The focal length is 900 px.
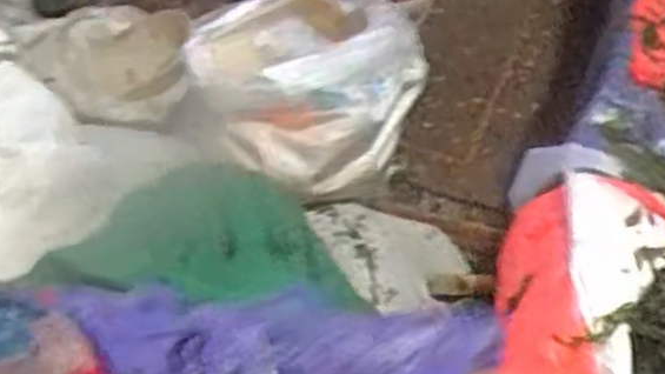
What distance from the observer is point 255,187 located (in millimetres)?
1278

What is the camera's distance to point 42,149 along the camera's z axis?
42.18 inches

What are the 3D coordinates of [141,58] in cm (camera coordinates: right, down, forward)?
(-34.9, -23.7, 167.3)

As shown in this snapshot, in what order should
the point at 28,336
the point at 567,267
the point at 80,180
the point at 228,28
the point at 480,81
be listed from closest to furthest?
the point at 28,336 → the point at 567,267 → the point at 80,180 → the point at 228,28 → the point at 480,81

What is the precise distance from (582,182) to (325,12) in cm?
71.0

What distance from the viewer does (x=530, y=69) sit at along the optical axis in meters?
2.11

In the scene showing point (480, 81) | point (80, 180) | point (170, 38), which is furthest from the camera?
point (480, 81)

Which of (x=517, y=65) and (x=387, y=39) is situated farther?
(x=517, y=65)

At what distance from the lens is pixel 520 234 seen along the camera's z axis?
0.83m

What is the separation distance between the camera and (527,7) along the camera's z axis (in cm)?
219.6

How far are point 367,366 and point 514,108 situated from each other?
1.80 metres

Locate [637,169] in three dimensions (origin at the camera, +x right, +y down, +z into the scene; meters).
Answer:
(0.290, -0.016, 0.837)

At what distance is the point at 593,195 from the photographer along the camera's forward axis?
807 millimetres

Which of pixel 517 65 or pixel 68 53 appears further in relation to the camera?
pixel 517 65

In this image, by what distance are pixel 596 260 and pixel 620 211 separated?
0.08 meters

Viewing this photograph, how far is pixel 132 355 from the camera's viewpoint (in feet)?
1.11

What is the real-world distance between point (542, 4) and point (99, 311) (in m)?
2.02

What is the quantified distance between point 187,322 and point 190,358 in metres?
0.02

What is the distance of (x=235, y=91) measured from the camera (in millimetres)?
1277

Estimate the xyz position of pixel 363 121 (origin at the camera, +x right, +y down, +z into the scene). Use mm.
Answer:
(43, -91, 1247)

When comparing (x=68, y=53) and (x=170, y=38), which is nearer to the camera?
(x=68, y=53)

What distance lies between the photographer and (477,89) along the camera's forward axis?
207.2 cm

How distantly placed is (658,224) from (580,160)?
9.3cm
